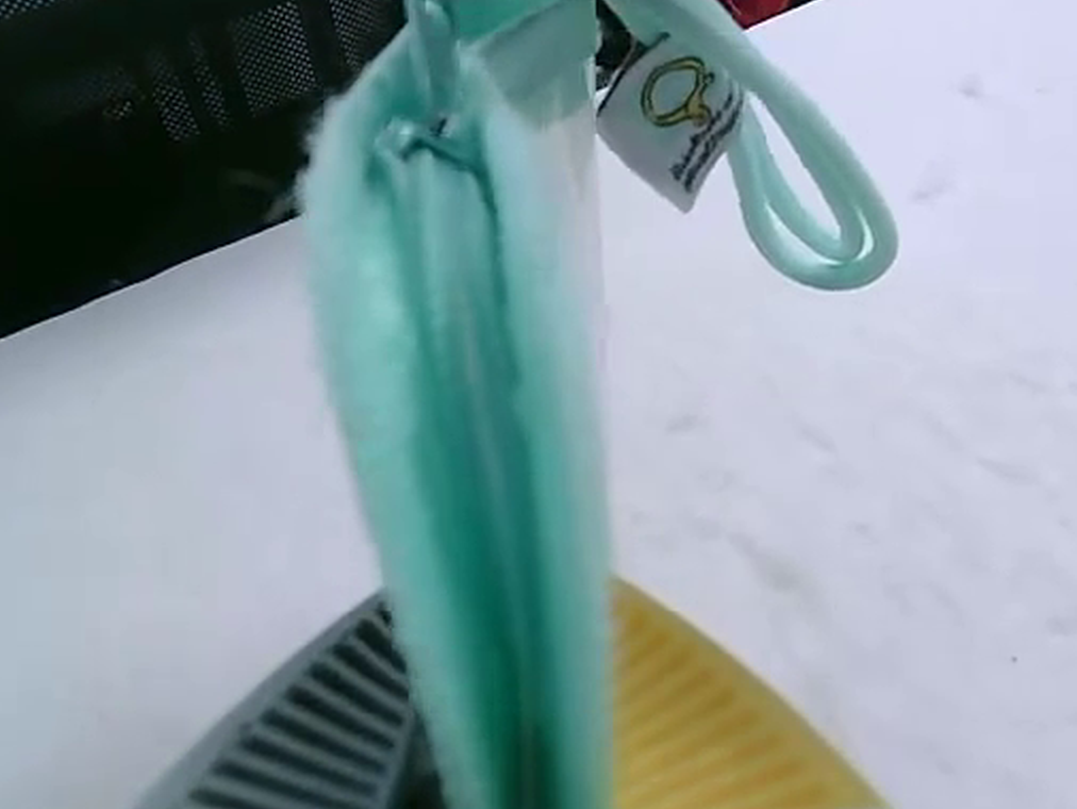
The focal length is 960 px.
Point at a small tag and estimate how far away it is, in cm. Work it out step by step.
Pixel: (673, 107)
Edge pixels: (636, 172), (702, 60)
Span in pixels = sqrt((702 - 636)^2 + (172 - 60)^2) = 130 px
True span ≈ 2.2 cm
Depth = focal length * true span / span in pixels = 960 * 2.2 / 130 = 16.2 cm
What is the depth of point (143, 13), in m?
0.538
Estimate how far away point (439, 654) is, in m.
0.127
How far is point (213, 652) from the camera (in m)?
0.310
